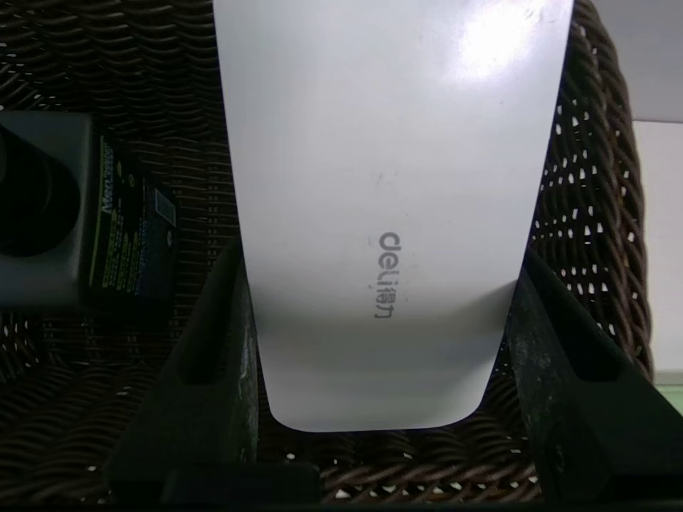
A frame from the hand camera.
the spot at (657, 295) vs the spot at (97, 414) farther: spot at (657, 295)
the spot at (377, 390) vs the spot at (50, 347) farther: spot at (50, 347)
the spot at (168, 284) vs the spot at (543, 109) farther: spot at (168, 284)
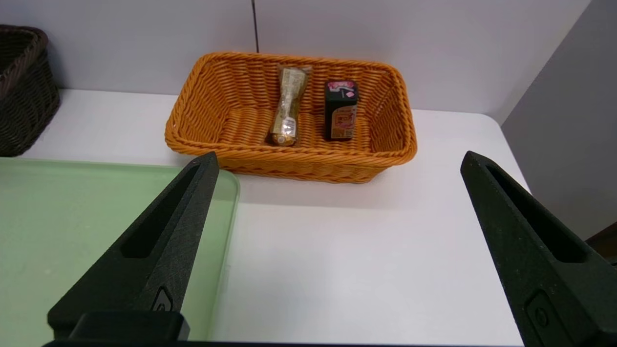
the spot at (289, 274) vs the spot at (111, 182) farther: spot at (111, 182)
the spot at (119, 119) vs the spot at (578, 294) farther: spot at (119, 119)
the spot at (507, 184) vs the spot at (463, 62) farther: spot at (463, 62)
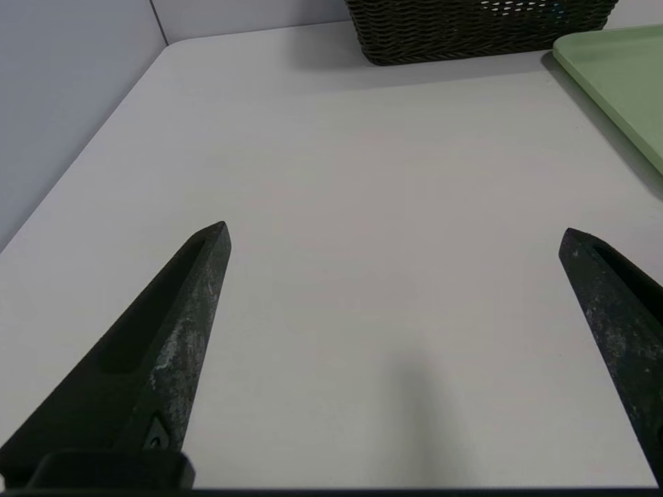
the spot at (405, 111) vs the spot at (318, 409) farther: spot at (405, 111)
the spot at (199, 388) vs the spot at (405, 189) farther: spot at (405, 189)
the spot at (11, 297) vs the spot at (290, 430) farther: spot at (11, 297)
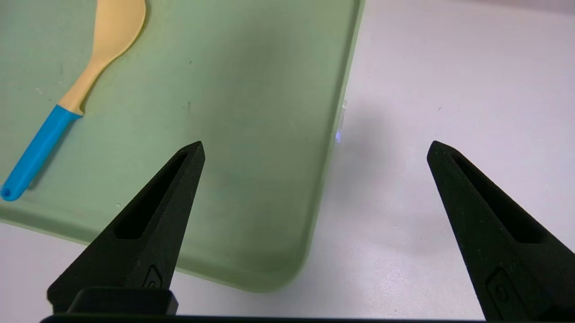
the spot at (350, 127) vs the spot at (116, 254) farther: spot at (350, 127)
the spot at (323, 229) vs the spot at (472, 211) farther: spot at (323, 229)
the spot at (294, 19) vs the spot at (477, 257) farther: spot at (294, 19)
